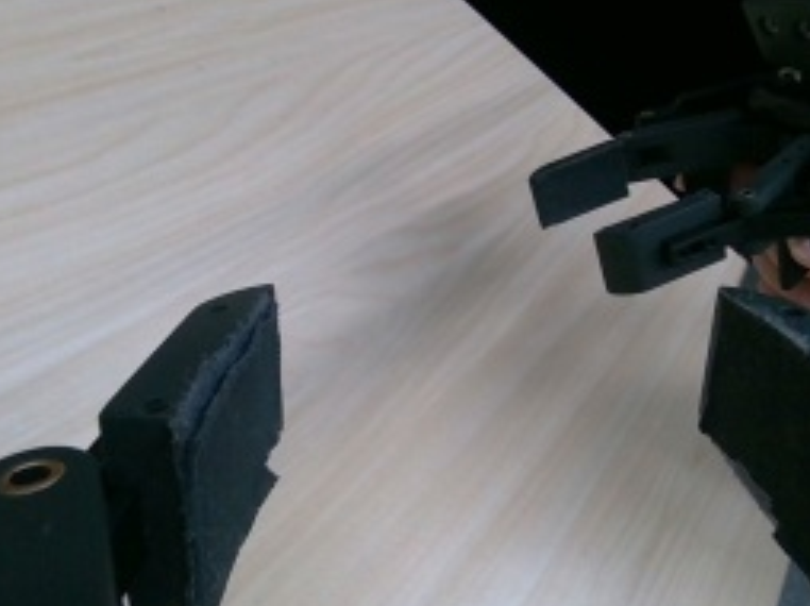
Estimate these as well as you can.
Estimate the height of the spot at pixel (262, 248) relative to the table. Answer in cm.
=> Around 0.0 cm.
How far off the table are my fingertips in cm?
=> Around 16.5 cm.
